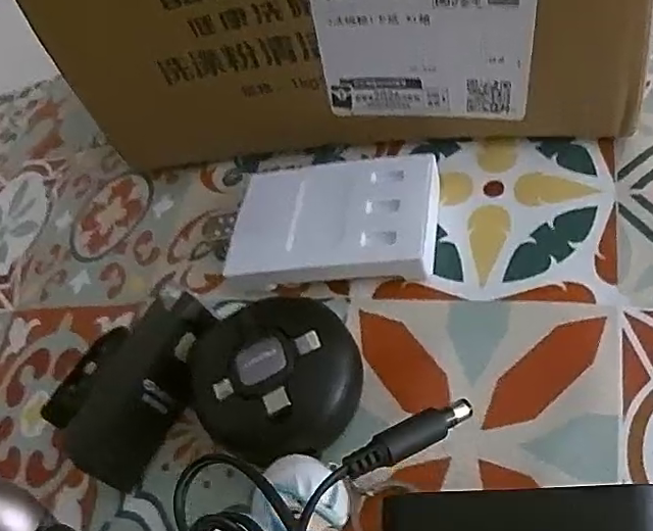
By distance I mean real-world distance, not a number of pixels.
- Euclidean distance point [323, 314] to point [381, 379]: 29 millimeters
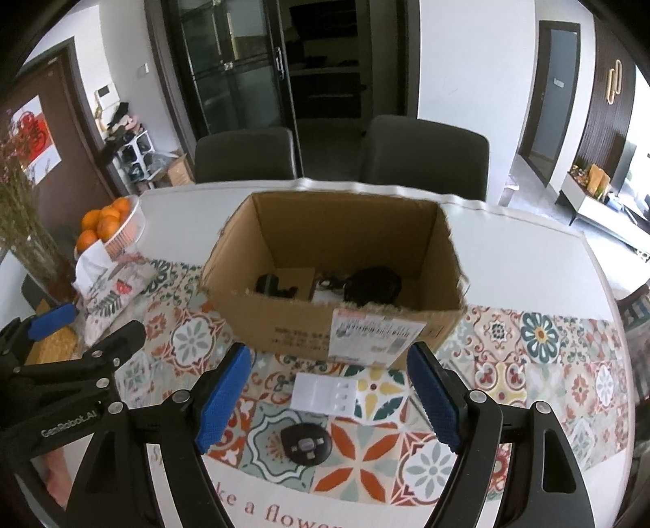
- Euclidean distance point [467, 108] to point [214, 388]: 1436 millimeters
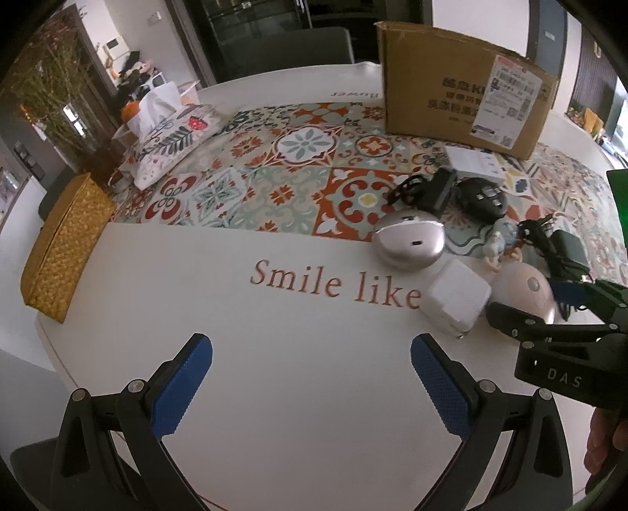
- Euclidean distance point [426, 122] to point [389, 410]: 310 millimeters
